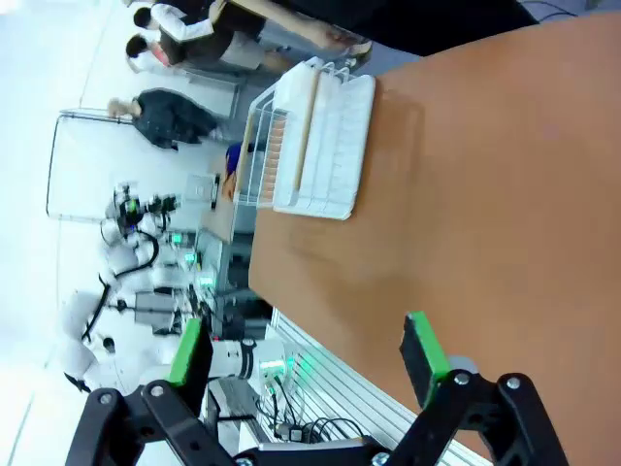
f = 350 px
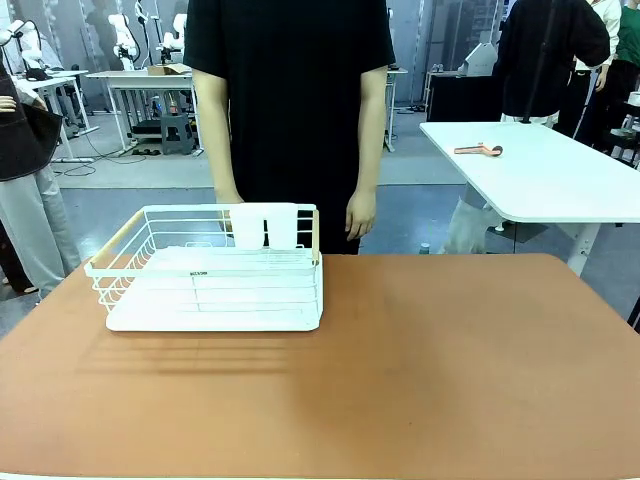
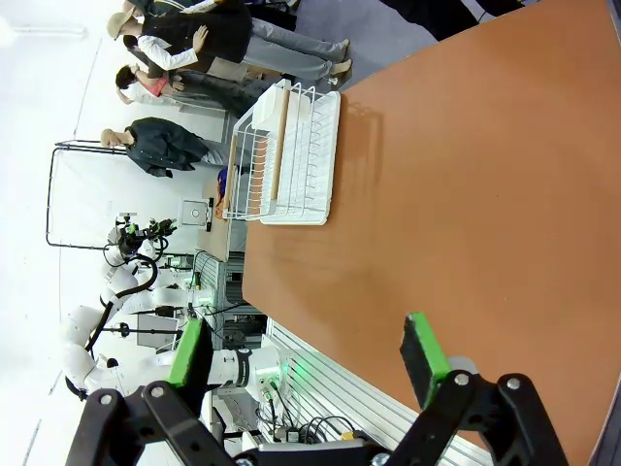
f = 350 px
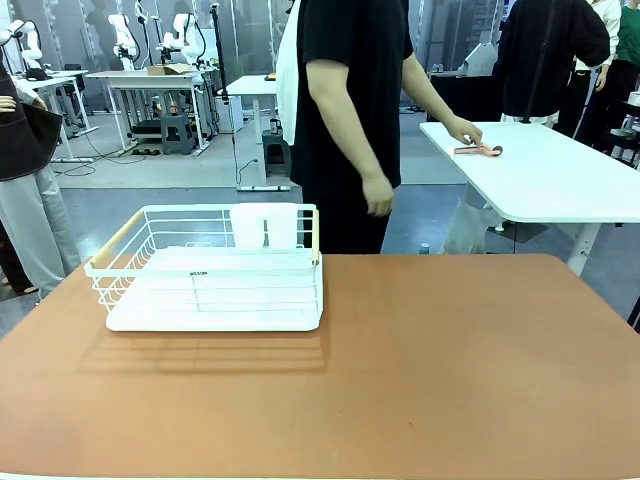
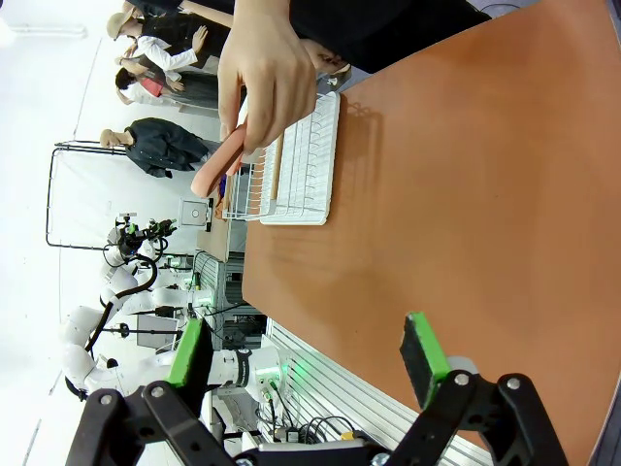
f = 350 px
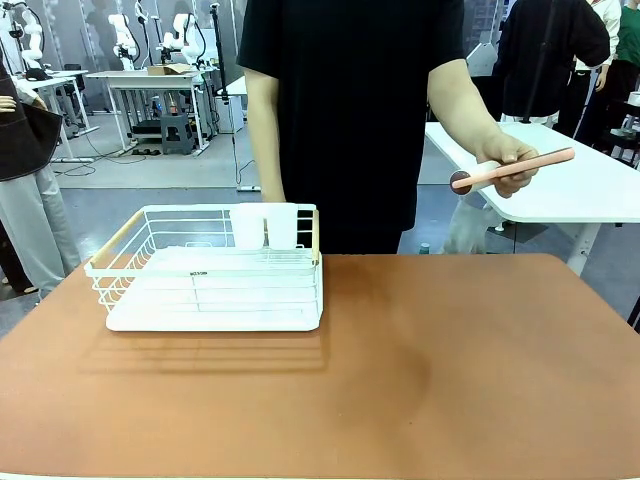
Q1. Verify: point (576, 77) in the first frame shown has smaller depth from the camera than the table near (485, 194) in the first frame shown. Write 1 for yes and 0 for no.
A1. 1

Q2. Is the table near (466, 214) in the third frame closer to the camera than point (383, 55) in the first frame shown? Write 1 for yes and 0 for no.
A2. 1

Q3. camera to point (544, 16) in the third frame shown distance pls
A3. 0.32 metres

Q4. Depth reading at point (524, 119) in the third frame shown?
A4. 0.38 metres

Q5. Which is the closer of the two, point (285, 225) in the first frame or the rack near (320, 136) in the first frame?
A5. the rack near (320, 136) in the first frame

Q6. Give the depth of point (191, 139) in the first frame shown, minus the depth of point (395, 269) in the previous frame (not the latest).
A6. 2.38 metres

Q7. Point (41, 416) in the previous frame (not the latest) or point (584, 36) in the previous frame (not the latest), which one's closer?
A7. point (584, 36) in the previous frame (not the latest)

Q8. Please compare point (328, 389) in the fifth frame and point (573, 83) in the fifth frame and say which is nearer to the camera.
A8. point (573, 83) in the fifth frame

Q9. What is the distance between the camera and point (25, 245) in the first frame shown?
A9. 2.88 metres

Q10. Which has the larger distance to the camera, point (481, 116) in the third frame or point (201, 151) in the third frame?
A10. point (201, 151) in the third frame

